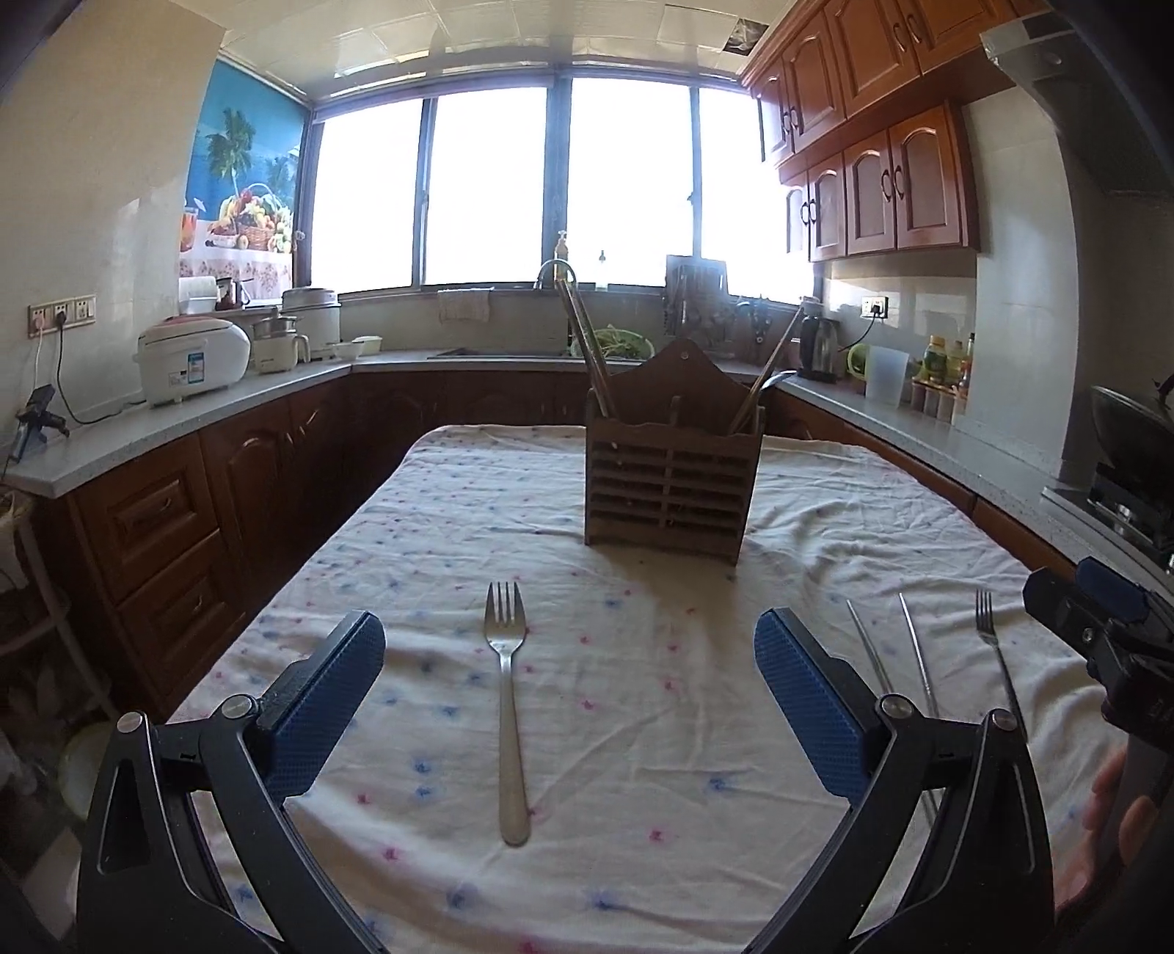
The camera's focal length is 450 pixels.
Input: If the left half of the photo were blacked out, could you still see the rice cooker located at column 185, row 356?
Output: no
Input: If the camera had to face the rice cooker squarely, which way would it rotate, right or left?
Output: left
